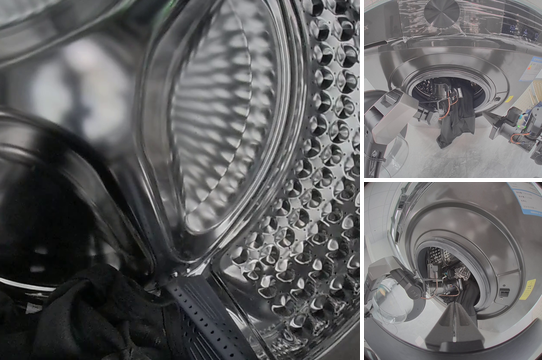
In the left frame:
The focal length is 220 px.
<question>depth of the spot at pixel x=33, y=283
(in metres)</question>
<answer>0.226 m</answer>
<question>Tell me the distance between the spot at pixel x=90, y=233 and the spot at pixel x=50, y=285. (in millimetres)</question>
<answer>105 mm</answer>
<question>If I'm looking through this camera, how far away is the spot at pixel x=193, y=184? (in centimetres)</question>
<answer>26.5 cm</answer>
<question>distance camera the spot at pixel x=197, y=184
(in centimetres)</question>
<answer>26.8 cm</answer>
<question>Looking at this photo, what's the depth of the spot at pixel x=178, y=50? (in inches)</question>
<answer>7.1 in</answer>
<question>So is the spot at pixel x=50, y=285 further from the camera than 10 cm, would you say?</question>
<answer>Yes</answer>
